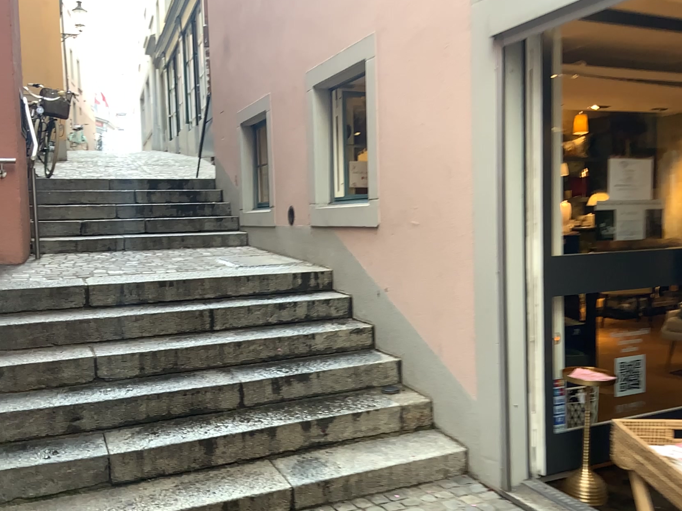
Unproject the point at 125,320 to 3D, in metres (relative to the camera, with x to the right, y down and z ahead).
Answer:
(-1.36, 0.41, 4.09)

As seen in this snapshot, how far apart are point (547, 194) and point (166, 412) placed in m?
2.25

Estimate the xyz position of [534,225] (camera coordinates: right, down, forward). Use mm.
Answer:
(946, -146, 3212)

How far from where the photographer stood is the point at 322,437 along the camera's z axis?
3.46m

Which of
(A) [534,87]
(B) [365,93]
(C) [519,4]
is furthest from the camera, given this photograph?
(B) [365,93]

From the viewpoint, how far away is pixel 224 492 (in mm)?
2984

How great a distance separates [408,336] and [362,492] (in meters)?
1.06

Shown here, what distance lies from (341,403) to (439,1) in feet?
7.32

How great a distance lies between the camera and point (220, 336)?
13.4ft

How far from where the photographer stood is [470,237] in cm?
330

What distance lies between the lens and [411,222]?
12.7ft

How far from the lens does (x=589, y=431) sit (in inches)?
133

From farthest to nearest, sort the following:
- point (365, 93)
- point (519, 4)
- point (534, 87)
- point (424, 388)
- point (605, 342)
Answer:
point (365, 93)
point (424, 388)
point (605, 342)
point (534, 87)
point (519, 4)

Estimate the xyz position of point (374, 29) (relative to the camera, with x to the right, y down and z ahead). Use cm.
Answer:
(21, -143, 413)

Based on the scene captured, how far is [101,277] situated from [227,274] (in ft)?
2.84

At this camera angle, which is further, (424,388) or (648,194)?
(424,388)

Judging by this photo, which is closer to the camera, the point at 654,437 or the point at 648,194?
the point at 654,437

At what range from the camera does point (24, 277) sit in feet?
13.9

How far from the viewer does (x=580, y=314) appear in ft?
11.3

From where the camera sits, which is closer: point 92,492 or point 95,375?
point 92,492

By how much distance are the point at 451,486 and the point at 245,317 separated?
1823 mm

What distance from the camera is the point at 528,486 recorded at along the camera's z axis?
3182mm

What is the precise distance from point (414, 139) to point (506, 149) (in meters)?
0.79
